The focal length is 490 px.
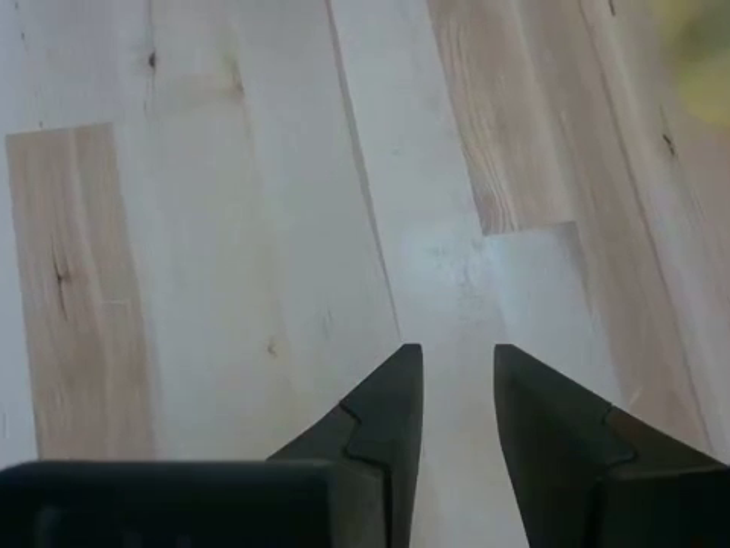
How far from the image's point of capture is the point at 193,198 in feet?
0.66

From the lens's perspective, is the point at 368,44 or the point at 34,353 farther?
the point at 368,44

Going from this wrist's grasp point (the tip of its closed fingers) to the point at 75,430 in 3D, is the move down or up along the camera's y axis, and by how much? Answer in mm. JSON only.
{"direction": "down", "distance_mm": 36}

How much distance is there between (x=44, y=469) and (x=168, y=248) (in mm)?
170

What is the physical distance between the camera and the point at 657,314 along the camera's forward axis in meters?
0.21

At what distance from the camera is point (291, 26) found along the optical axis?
0.718 ft

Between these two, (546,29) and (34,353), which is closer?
(34,353)

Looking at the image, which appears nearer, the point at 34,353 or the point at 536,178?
the point at 34,353

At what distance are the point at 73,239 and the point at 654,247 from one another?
24.1 centimetres

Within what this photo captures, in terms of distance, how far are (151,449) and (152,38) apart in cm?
16.3

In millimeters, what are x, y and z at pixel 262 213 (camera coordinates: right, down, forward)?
(-40, -24, 203)

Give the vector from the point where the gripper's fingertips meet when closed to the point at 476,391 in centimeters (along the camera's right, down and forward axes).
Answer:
(2.4, 2.8, 8.8)

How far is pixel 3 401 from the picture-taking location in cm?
18.5

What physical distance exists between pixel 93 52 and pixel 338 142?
10.4 centimetres

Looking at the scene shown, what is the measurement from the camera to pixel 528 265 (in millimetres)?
207

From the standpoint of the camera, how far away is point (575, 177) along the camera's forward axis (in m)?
0.22

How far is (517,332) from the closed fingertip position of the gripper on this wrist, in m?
0.10

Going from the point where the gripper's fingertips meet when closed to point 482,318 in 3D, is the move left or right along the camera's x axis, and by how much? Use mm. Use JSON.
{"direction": "right", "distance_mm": 28}

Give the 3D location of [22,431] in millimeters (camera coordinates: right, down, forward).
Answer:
(-119, 55, 183)

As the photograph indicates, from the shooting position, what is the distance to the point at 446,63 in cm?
22.1

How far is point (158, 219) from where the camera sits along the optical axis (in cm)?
20.0

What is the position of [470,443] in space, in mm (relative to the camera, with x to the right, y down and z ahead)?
(42, 67, 192)

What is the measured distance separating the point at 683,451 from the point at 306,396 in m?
0.15

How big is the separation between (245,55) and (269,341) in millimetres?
121

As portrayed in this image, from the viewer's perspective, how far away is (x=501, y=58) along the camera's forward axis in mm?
224
